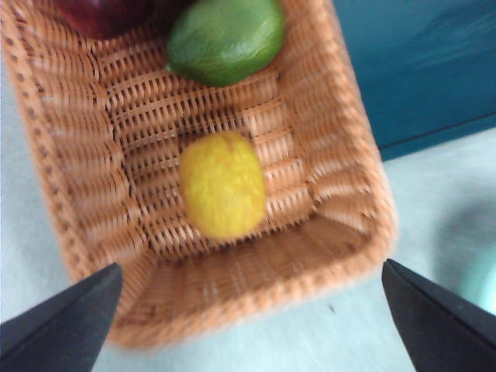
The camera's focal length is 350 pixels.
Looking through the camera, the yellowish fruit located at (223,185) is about 22 cm away.
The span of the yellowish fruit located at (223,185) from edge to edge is 5 cm.
